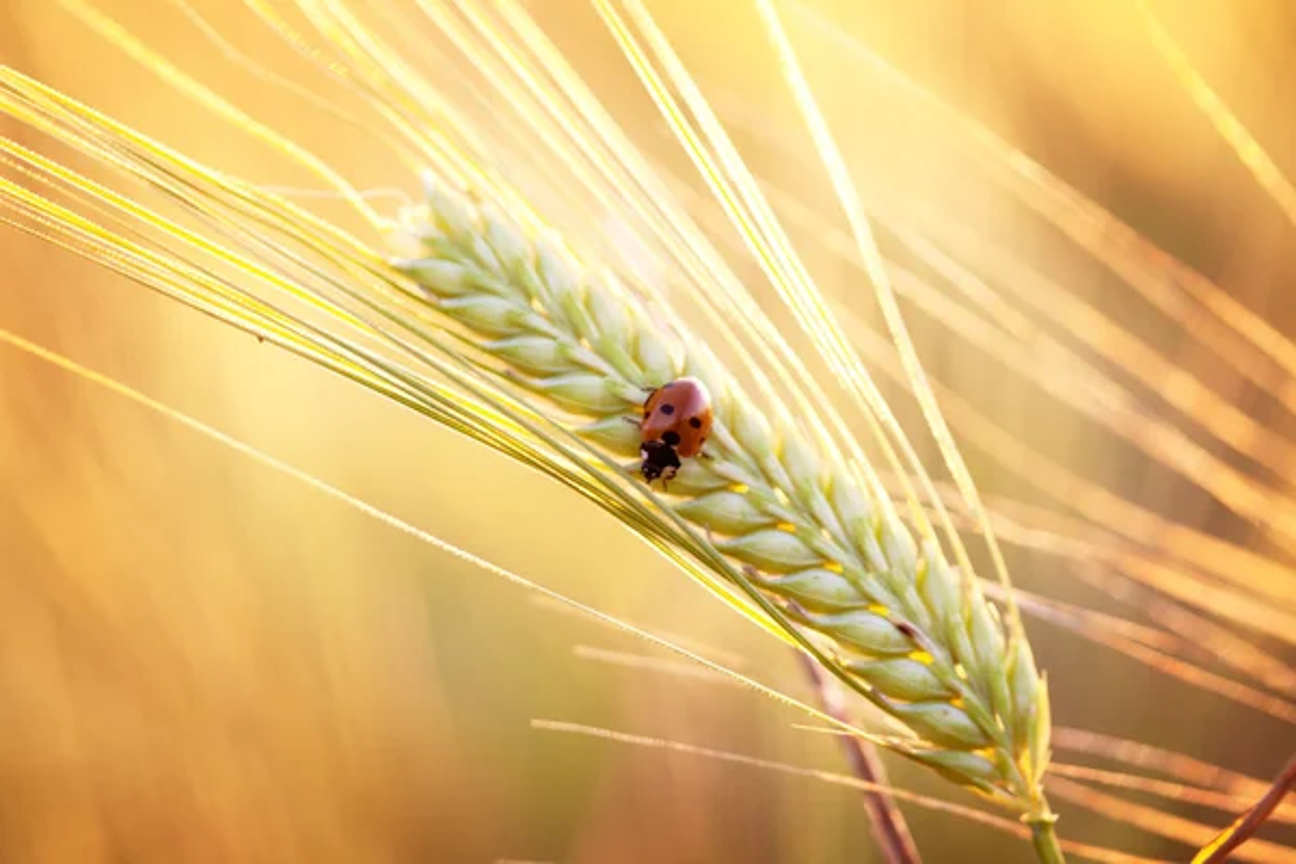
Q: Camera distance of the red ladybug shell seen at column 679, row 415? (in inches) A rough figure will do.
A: 5
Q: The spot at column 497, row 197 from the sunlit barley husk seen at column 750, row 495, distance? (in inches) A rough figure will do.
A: 1
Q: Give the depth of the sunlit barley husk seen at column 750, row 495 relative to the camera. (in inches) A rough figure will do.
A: 5
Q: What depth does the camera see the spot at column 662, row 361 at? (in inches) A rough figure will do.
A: 5
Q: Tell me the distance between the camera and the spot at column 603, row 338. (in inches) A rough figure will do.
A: 5
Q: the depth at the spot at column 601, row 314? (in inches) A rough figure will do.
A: 5
